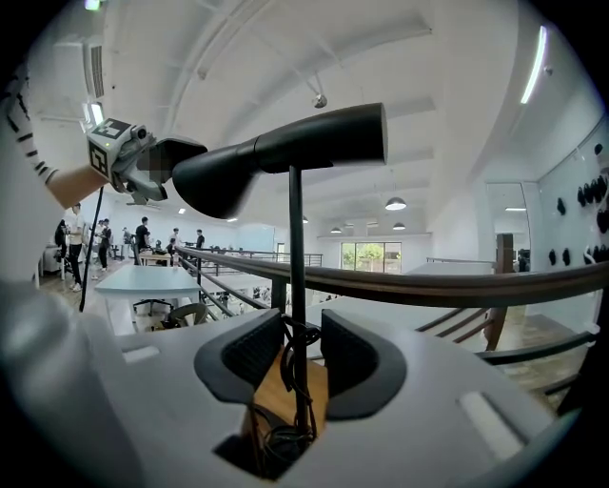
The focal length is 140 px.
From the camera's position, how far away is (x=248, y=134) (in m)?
3.10

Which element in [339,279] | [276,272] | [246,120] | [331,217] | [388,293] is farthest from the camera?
[331,217]

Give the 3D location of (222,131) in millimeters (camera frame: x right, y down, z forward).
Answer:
(-1965, -2687, 2825)

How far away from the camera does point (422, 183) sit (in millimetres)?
4229

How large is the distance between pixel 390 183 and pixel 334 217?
3193 mm

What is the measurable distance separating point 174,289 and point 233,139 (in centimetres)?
391.3

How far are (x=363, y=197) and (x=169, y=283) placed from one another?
681.1cm

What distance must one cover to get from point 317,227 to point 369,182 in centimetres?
328.4

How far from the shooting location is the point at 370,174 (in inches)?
174.07

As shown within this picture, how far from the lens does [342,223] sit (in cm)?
715.5

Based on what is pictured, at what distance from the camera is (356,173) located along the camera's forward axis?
14.668ft

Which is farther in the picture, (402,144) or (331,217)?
(331,217)

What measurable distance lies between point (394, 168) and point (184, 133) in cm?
606.7

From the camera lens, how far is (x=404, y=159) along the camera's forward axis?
131.48 inches

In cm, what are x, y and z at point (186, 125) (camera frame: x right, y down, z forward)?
(-273.8, -270.5, 232.4)

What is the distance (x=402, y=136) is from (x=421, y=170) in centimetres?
165.2

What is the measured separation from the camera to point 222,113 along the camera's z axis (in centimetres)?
229.8

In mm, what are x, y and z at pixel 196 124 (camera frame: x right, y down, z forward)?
(-2472, -2708, 2404)

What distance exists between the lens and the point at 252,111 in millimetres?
2383

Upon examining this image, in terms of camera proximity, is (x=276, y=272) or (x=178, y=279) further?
(x=178, y=279)

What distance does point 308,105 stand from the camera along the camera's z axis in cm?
228.6

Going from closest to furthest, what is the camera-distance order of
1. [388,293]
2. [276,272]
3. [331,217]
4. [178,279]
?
1. [388,293]
2. [276,272]
3. [178,279]
4. [331,217]

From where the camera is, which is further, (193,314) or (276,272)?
(193,314)
